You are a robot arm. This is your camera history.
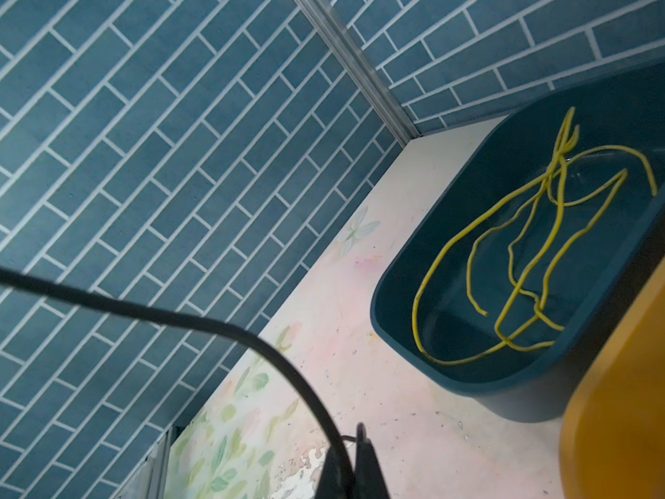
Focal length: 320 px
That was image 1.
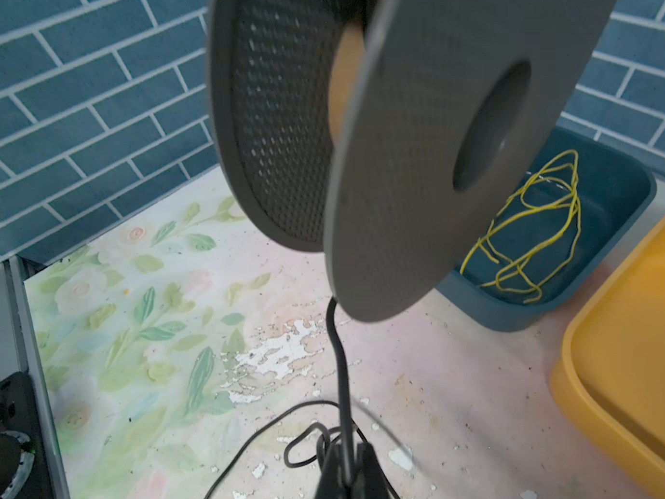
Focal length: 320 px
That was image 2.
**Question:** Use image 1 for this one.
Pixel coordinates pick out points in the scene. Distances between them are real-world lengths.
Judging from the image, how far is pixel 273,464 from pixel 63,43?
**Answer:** 61.3 cm

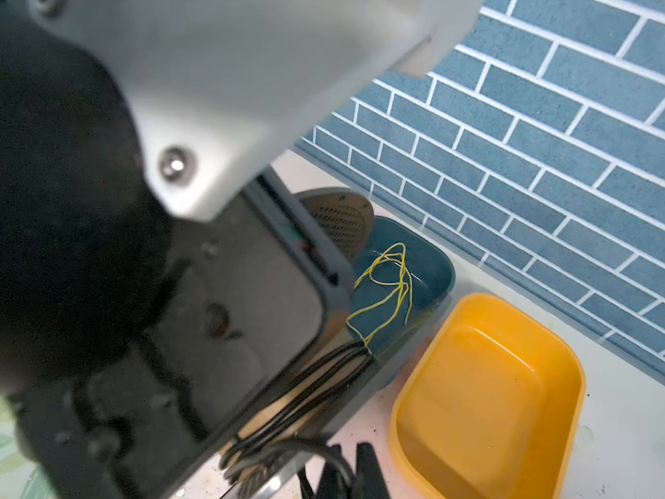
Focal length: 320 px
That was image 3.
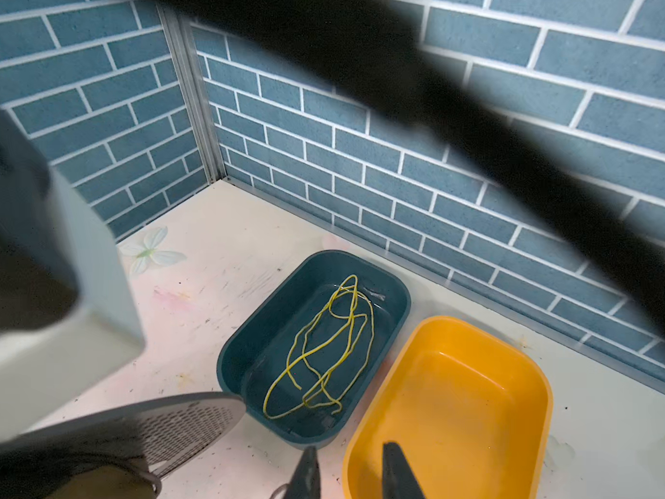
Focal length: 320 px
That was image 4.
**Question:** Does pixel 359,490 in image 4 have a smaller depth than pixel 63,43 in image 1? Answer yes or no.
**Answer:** yes

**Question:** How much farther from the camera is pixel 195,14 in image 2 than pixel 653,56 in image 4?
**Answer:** 20.2 cm

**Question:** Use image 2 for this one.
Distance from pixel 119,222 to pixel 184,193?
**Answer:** 13.8 cm

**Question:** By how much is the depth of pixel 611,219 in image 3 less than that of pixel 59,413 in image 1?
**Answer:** 15.0 cm

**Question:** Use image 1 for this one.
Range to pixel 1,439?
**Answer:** 54.1 cm

